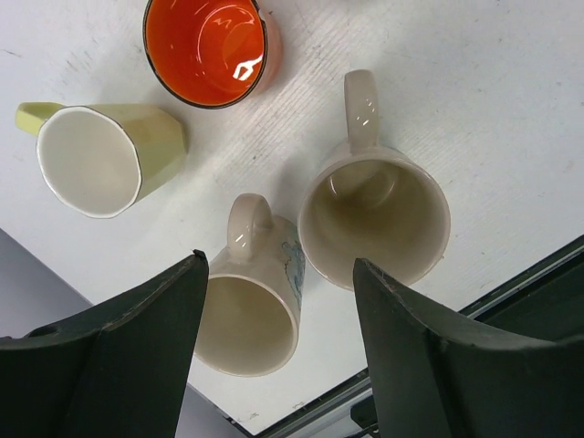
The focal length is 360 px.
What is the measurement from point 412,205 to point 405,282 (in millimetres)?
75

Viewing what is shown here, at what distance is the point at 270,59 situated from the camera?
25.9 centimetres

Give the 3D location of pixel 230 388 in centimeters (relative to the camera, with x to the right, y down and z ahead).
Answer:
(-8.0, 22.1, 47.7)

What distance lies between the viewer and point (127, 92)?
1.143ft

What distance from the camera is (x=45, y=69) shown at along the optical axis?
352 mm

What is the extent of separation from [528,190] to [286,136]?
23.0 cm

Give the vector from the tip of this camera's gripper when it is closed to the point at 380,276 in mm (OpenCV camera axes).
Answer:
(34, 0, -33)

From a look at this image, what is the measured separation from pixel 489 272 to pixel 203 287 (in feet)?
1.065

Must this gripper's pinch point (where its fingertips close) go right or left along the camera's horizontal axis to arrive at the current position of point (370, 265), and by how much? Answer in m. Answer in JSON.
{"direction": "right", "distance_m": 0.034}

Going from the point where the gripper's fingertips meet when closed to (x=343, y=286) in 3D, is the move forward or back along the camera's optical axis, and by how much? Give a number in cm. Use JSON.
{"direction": "forward", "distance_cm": 8.6}

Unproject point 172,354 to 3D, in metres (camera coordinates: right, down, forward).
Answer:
(-0.036, 0.040, 0.110)

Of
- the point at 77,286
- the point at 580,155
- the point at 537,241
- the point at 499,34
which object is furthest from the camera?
the point at 77,286

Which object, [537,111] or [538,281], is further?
[538,281]

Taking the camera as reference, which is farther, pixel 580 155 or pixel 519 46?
pixel 580 155

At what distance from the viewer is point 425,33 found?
0.295m

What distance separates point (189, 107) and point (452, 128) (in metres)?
0.245

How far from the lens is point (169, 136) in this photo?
0.307 m

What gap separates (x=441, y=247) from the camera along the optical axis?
0.217m

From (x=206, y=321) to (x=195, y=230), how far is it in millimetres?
127

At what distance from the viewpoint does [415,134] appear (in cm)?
32.5

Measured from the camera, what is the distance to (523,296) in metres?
0.370

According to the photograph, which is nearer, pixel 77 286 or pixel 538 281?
pixel 538 281

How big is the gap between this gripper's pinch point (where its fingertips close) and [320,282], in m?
0.255

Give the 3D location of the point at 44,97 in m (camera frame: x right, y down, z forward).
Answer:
(-0.251, -0.129, 0.362)

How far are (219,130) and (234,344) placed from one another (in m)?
0.199

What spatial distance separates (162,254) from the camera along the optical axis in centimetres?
41.3

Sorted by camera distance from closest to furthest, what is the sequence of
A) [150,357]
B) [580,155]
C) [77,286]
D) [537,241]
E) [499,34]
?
1. [150,357]
2. [499,34]
3. [580,155]
4. [537,241]
5. [77,286]
